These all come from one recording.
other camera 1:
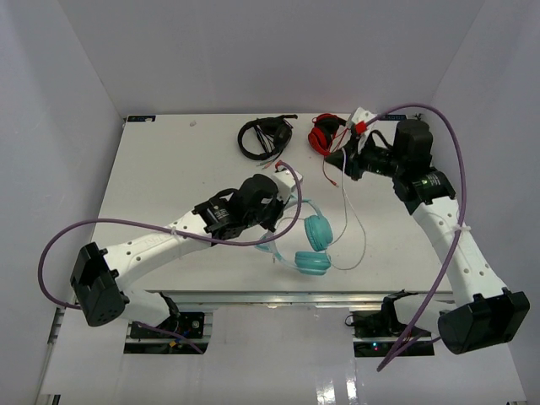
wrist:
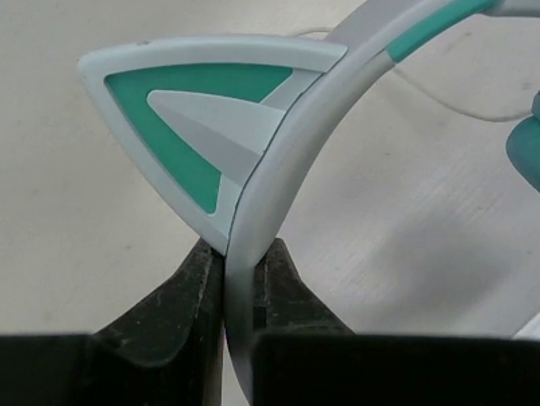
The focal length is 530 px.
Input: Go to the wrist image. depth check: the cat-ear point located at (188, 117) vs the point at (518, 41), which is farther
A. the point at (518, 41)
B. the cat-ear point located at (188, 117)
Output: A. the point at (518, 41)
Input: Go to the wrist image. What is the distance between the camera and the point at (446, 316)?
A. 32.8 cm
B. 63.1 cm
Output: A. 32.8 cm
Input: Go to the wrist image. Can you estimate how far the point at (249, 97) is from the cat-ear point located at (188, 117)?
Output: 1.4 cm.
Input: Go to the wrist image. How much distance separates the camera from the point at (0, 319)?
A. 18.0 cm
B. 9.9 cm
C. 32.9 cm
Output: C. 32.9 cm
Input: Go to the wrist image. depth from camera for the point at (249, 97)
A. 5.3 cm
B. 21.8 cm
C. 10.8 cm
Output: C. 10.8 cm
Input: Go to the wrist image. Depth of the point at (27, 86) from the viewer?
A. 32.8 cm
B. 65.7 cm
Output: A. 32.8 cm
